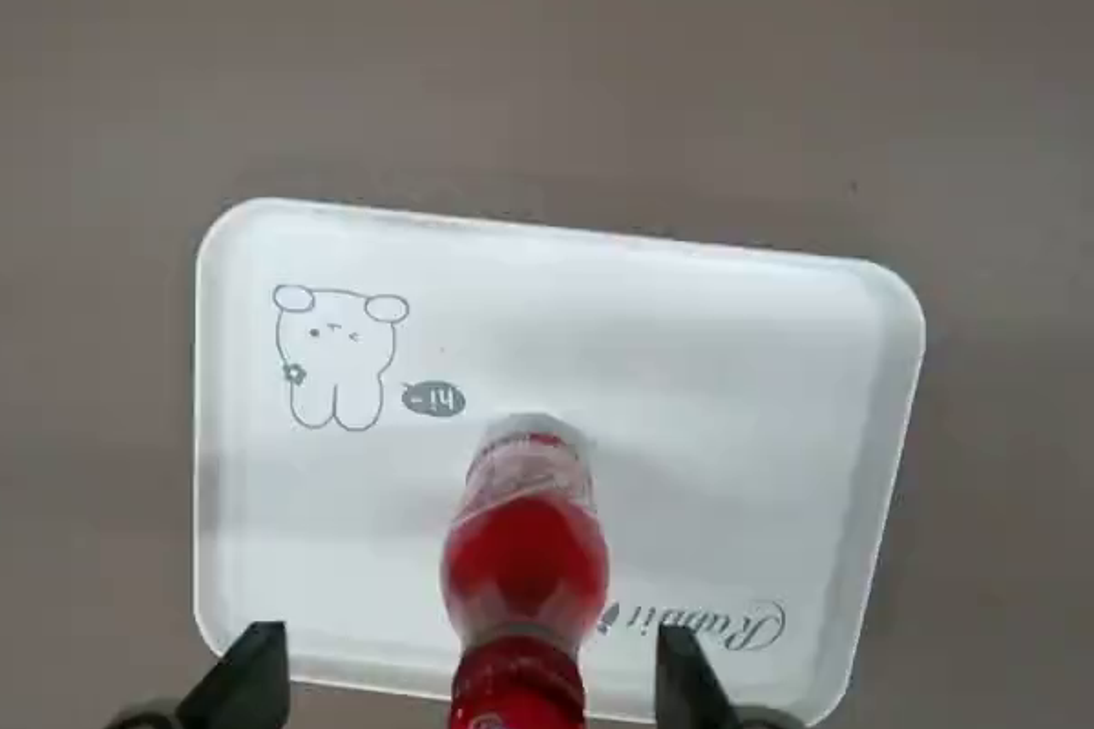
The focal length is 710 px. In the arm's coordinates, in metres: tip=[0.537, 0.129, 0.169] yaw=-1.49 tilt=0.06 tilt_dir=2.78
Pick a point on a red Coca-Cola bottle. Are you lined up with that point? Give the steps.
Red Coca-Cola bottle: pixel (523, 574)
Going straight down, the gripper lands at: (475, 641)
Offset right in the picture ≈ 0.009 m
Offset up in the picture ≈ 0.004 m
Picture right, in the arm's axes = (cos(yaw), sin(yaw)) = (cos(-1.49), sin(-1.49)) = (0.081, -0.997)
Picture up, in the arm's axes = (-sin(yaw), cos(yaw)) = (0.997, 0.081)
Move = offset right * picture right + offset up * picture up = 0.009 * (0.081, -0.997) + 0.004 * (0.997, 0.081) = (0.005, -0.009) m
New position = tip + move = (0.537, 0.129) + (0.005, -0.009) = (0.542, 0.120) m
Length of the move = sqrt(0.005^2 + (-0.009)^2) = 0.010 m
Lined up (within 0.02 m)? 0.010 < 0.02, so yes
